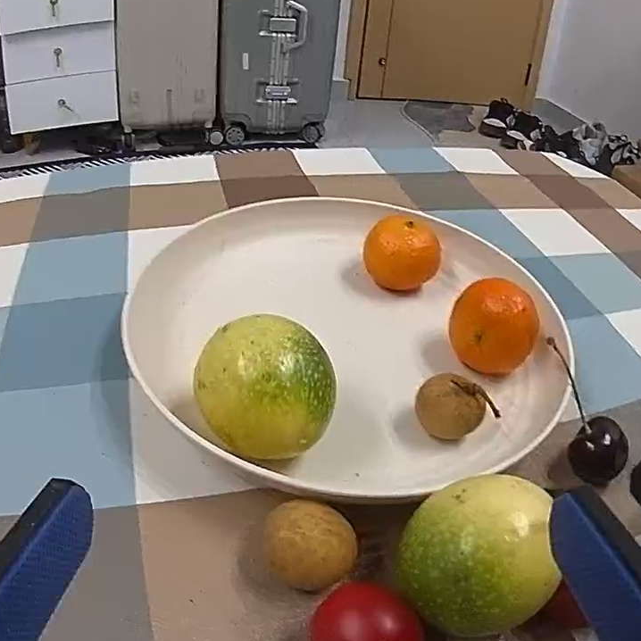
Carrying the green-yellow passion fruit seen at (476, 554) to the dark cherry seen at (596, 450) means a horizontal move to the right in the frame.
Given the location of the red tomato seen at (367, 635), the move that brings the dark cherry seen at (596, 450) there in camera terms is 11.0 centimetres to the left, 3.8 centimetres down and 7.3 centimetres back.
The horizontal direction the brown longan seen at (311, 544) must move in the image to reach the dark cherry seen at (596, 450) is right.
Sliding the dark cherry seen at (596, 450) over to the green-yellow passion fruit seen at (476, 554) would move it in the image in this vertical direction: down.
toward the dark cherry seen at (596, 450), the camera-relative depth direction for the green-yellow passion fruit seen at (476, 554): farther
